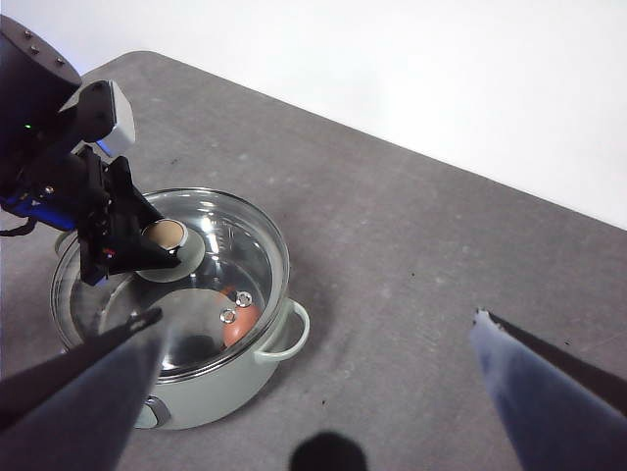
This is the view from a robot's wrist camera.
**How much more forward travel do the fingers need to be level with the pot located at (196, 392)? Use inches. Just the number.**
8.6

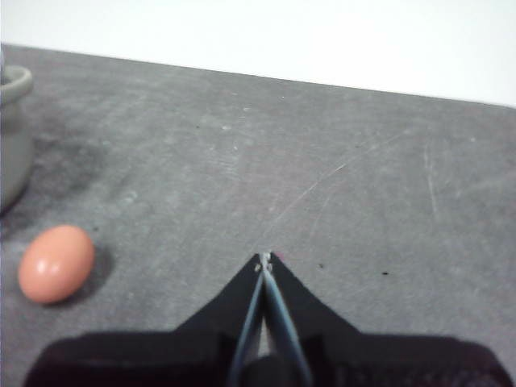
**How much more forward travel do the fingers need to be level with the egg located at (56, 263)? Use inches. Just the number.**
3.5

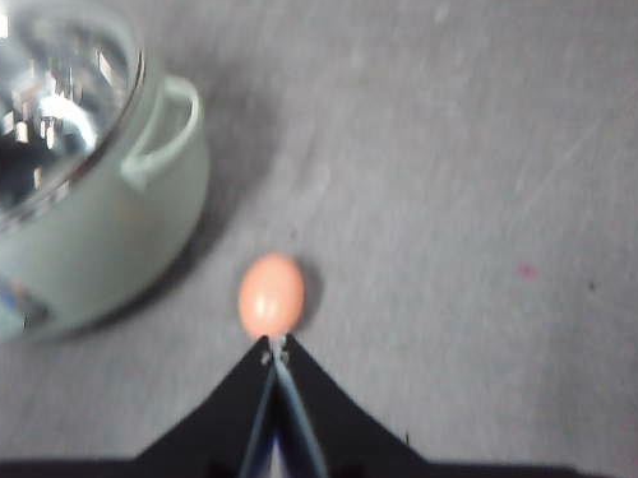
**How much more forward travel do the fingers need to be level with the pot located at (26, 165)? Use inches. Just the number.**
14.5

